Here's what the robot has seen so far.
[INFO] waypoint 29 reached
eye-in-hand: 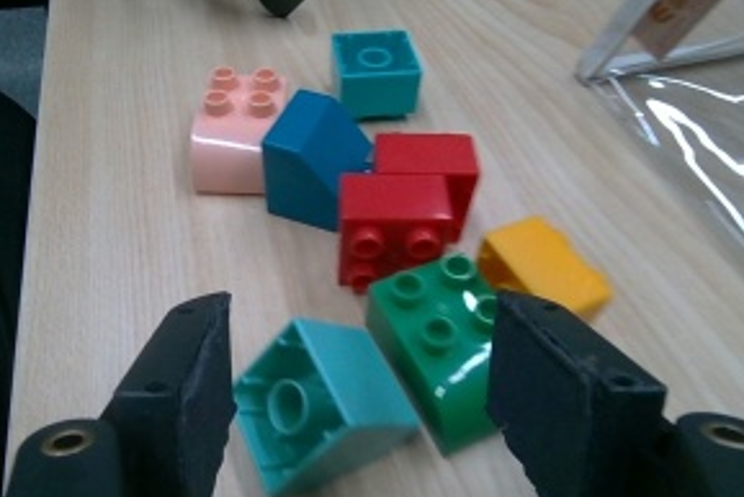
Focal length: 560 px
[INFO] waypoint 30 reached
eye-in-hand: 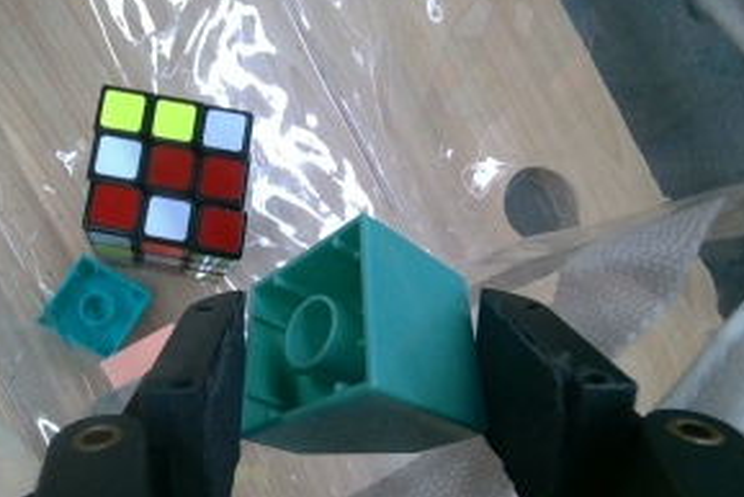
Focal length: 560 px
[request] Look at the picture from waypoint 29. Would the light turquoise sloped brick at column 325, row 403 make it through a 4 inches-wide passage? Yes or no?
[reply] Yes.
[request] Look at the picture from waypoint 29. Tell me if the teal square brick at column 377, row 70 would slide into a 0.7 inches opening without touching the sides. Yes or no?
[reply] No.
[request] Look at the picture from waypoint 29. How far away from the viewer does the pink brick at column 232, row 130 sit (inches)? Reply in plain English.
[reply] 7.8 inches.
